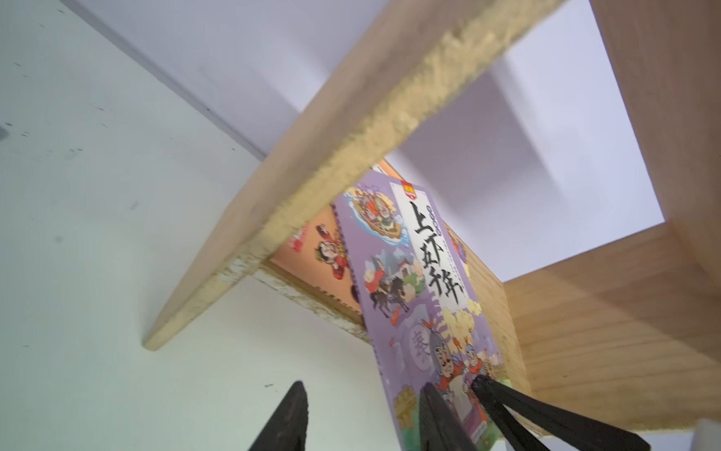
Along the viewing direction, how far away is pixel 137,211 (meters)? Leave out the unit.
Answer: 0.319
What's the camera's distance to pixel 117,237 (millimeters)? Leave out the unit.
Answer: 293
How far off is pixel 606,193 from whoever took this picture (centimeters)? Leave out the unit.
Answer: 50.1
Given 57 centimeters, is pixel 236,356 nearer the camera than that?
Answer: yes
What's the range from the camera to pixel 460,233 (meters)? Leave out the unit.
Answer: 0.594
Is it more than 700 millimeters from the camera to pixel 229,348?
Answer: no
